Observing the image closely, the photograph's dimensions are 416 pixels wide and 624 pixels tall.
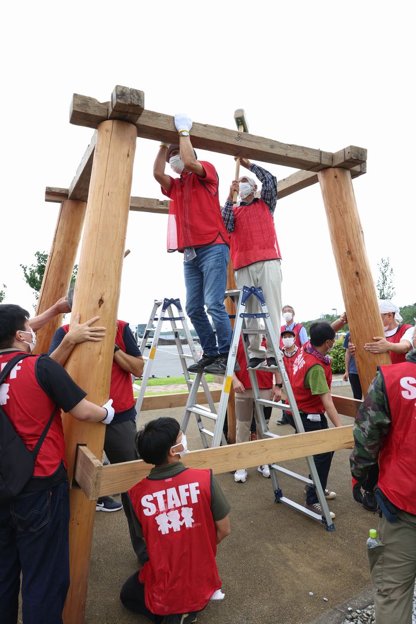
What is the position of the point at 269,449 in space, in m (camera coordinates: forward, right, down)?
(2.63, 0.42, 0.95)

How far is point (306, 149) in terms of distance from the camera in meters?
3.30

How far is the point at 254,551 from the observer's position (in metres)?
3.03

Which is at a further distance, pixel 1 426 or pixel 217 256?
pixel 217 256

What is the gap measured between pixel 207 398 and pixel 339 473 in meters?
1.99

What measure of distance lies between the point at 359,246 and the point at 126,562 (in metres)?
3.22

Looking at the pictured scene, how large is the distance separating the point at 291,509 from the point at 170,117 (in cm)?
367

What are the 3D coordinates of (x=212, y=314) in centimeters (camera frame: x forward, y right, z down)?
(325, 4, 2)

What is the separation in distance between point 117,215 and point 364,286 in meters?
2.16

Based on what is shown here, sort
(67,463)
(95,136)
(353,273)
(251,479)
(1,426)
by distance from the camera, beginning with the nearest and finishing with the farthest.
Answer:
(1,426) → (67,463) → (95,136) → (353,273) → (251,479)

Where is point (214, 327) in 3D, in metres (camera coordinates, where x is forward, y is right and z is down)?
(3.33, 0.06, 0.14)

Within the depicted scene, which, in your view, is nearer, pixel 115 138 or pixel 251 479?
pixel 115 138

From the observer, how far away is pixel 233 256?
13.2 ft

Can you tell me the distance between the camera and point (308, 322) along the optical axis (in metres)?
48.0

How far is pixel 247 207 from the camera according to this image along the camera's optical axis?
3.97 metres

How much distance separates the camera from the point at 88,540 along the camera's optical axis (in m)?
2.23

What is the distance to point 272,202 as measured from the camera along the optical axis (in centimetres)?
389

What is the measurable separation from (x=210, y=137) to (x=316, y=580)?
330 cm

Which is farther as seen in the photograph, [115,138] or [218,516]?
[115,138]

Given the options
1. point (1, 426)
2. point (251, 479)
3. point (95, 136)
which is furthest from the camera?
point (251, 479)

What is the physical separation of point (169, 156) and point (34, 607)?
333 centimetres

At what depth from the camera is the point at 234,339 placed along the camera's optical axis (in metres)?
2.95

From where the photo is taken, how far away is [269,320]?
3242 millimetres
